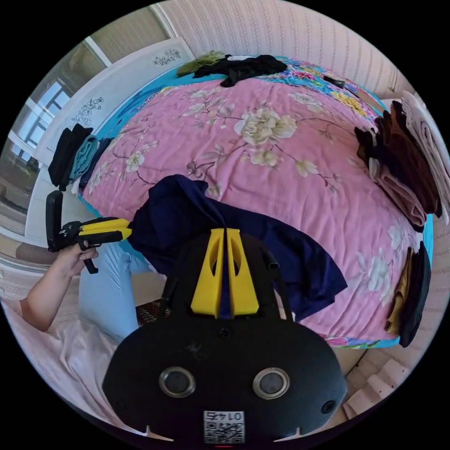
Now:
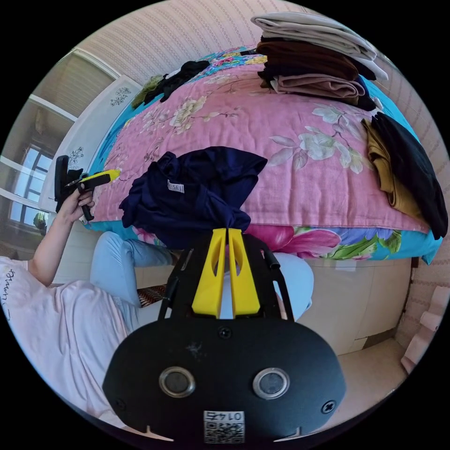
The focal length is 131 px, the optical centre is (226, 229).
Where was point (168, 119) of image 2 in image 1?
[232, 119]
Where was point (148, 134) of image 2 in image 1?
[196, 124]
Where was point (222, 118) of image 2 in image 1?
[322, 186]
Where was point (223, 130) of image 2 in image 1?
[322, 210]
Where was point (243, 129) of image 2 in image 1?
[339, 223]
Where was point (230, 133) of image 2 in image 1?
[328, 222]
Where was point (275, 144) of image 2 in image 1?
[357, 264]
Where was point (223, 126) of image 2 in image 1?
[322, 202]
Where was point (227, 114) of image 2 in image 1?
[327, 182]
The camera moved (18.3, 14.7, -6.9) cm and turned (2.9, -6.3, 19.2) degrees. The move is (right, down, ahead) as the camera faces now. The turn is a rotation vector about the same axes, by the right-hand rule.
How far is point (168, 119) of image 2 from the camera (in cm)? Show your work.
Same point in image 1: (232, 119)
Lens distortion: too large to triangulate
Depth by eye ≈ 39.0 cm
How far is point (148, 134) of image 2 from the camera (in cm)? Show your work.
Same point in image 1: (196, 124)
Lens distortion: too large to triangulate
Depth by eye ≈ 41.7 cm
